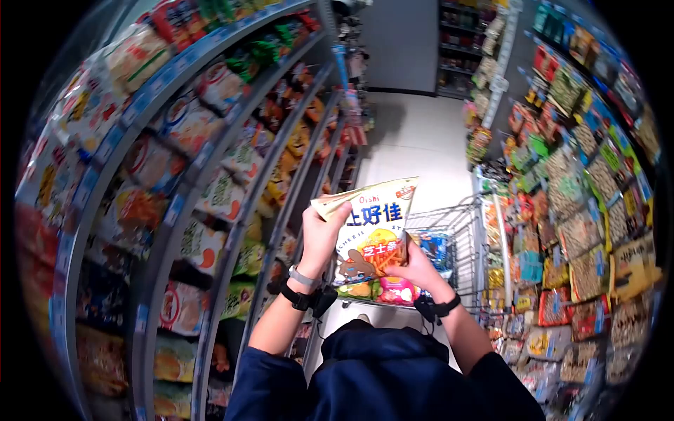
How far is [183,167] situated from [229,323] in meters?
0.63

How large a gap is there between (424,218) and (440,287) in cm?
66.3

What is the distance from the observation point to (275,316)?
0.37 meters

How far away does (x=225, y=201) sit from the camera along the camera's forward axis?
0.60 meters

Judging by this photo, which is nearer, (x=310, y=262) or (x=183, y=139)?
(x=310, y=262)

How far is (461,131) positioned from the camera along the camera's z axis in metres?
1.69

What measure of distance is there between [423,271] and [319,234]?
0.22 meters

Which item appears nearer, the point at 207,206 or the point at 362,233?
the point at 362,233

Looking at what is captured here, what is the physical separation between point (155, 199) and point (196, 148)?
18.3 cm

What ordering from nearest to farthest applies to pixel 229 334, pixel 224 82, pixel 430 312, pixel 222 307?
pixel 430 312
pixel 224 82
pixel 222 307
pixel 229 334

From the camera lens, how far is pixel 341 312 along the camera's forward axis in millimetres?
1459

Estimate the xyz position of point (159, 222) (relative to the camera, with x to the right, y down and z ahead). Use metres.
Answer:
(-0.498, 0.008, 0.432)

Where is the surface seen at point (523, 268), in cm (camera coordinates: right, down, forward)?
(96.7, 25.8, 83.1)

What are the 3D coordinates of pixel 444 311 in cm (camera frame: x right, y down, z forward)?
(21.5, 19.1, 38.9)

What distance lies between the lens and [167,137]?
0.42 meters

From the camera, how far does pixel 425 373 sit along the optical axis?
289 mm

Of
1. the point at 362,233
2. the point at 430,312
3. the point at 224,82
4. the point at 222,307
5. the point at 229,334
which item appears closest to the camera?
the point at 362,233

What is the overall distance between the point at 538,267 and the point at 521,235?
0.712 feet

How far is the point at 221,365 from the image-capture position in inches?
24.96

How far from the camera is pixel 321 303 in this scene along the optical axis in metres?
0.40

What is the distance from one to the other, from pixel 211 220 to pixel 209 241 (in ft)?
0.37

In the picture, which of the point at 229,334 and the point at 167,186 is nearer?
the point at 167,186

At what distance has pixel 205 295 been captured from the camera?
548 millimetres
